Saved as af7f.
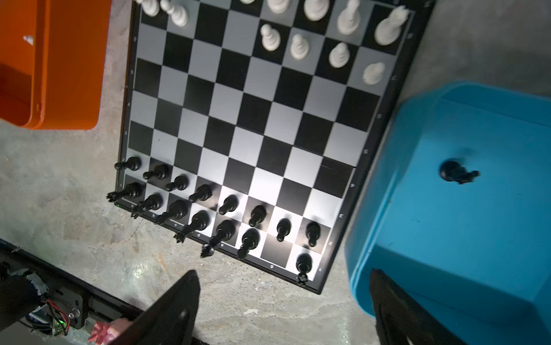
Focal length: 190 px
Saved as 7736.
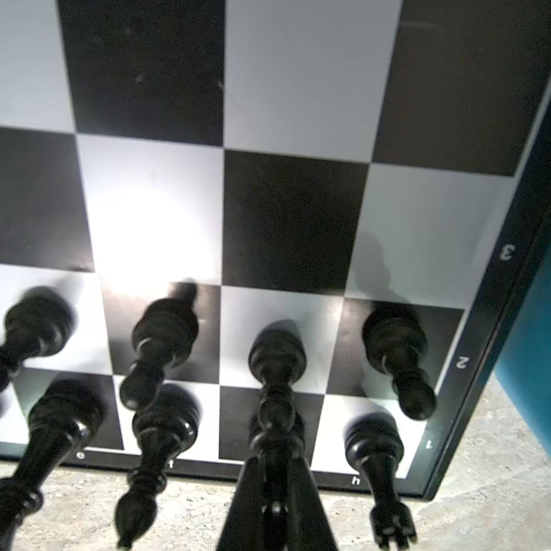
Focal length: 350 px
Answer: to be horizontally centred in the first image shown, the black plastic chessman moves left.
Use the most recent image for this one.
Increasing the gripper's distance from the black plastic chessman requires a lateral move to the right.
